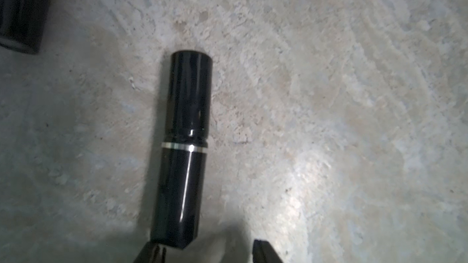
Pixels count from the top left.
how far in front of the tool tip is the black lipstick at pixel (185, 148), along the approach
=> 0.017 m.
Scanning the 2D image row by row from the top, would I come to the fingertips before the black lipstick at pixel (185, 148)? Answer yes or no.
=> No.
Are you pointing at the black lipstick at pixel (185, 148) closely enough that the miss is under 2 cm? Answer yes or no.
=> No.
